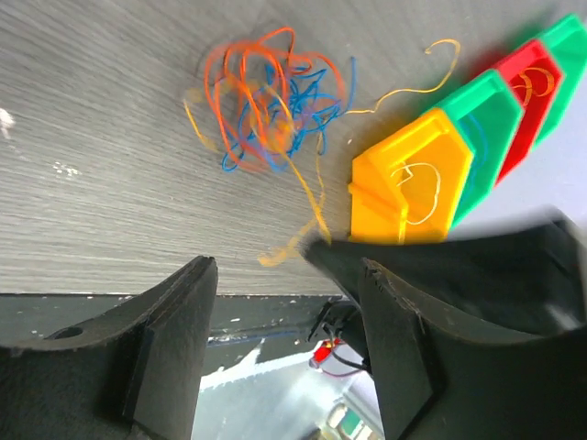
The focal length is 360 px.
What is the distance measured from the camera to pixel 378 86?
353 mm

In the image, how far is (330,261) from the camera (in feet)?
0.65

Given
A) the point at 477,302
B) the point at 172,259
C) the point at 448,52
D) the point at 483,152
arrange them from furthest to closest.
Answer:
the point at 483,152
the point at 448,52
the point at 172,259
the point at 477,302

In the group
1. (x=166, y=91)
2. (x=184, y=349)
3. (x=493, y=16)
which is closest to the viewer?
(x=184, y=349)

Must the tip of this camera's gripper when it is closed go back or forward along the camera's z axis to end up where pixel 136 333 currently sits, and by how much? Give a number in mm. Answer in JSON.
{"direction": "back", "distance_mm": 74}

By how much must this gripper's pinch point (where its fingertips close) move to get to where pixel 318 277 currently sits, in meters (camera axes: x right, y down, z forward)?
(0.035, 0.054, 0.322)

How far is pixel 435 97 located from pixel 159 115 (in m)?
0.35

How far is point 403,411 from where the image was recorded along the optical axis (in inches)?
3.66

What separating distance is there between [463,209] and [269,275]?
30.8 cm

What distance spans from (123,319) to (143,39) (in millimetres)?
166

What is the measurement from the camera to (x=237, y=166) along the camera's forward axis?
0.28 meters

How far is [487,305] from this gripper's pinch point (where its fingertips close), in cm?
8.9

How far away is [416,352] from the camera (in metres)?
0.08

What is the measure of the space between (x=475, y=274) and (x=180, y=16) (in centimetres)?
20.4

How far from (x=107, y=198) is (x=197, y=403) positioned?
0.30m

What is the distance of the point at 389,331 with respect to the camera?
105 millimetres

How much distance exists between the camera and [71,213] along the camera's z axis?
211 mm

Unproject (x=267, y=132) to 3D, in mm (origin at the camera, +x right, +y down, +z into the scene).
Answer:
(-21, -70, 283)

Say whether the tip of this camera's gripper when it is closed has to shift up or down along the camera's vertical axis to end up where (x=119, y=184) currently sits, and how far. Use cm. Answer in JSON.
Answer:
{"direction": "up", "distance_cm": 4.1}

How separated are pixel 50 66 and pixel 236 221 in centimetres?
17.3

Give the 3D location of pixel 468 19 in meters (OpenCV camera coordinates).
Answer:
(0.197, -0.229, 0.403)

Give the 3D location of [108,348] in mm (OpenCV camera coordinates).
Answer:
(-33, 22, 63)

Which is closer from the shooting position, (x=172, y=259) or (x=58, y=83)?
(x=58, y=83)

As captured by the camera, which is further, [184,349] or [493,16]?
[493,16]

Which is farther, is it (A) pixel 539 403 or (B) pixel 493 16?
(B) pixel 493 16

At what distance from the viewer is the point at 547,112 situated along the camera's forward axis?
0.53 metres

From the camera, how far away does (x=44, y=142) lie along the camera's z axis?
0.18m
